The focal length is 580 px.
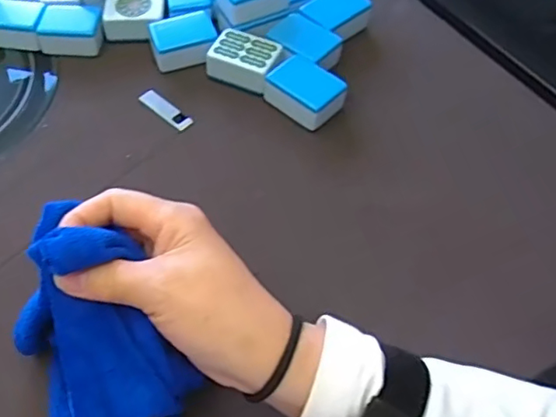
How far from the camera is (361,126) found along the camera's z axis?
467 millimetres

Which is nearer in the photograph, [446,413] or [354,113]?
[446,413]

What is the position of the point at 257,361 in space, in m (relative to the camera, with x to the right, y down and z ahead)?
(-0.011, 0.069, 0.263)

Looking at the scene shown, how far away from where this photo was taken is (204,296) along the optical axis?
10.26 inches

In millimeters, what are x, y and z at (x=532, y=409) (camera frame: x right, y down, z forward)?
(109, 89, 281)

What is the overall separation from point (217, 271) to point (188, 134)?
0.20 m

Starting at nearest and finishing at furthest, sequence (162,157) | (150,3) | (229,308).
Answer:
(229,308)
(162,157)
(150,3)

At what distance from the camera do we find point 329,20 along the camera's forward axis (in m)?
0.49

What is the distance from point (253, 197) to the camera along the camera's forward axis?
0.43 meters

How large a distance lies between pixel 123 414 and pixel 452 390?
0.507 feet

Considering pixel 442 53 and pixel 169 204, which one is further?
pixel 442 53

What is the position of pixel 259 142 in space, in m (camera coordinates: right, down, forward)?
(-0.017, -0.051, 0.449)

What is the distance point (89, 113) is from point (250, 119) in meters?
0.13

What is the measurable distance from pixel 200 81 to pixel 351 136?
5.09 inches

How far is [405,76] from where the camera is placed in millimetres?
504

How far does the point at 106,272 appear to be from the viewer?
0.27 meters

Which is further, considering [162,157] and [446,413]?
[162,157]

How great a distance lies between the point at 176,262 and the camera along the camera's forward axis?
26.5 cm

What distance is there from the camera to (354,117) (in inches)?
18.59

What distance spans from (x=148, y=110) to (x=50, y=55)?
0.370 ft

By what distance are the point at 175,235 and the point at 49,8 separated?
0.31 metres

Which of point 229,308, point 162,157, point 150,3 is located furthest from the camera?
point 150,3

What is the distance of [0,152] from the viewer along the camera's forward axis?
1.398 feet
